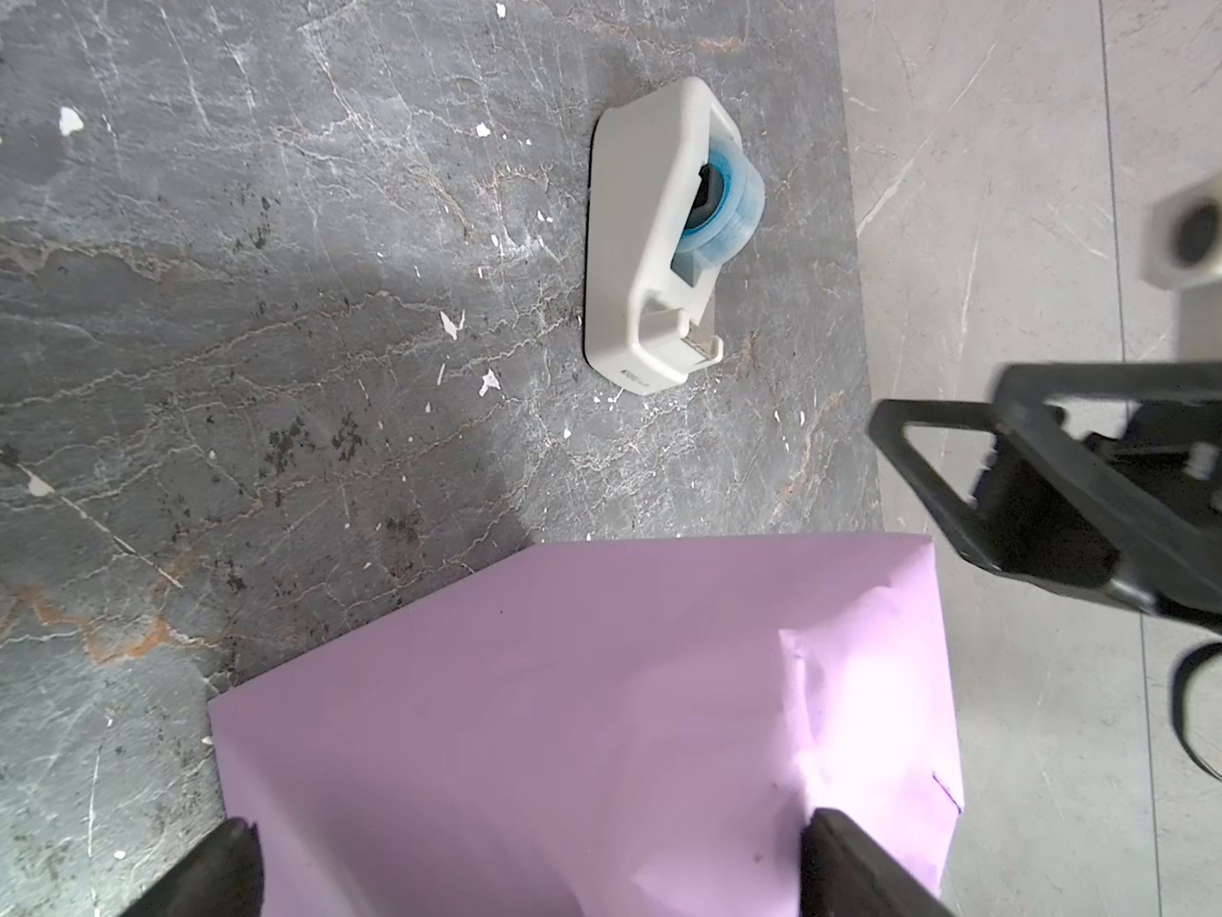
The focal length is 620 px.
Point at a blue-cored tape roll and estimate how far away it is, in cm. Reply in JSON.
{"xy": [731, 187], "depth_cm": 25.5}
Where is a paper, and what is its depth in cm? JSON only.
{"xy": [534, 776], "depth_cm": 8.7}
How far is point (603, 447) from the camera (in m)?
0.28
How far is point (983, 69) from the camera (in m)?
0.54
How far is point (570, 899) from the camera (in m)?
0.07
